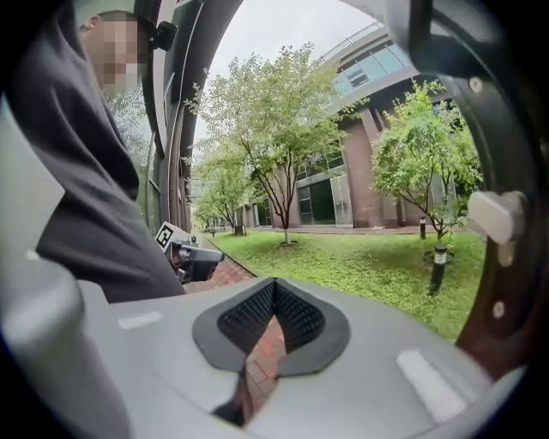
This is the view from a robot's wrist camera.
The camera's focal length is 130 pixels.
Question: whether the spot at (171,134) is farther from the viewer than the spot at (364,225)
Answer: no

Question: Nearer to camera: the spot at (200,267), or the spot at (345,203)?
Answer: spot at (200,267)

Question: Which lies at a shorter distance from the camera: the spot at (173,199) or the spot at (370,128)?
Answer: spot at (173,199)

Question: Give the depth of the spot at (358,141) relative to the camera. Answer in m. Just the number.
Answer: 4.79

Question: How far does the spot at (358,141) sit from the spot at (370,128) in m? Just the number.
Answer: 0.79

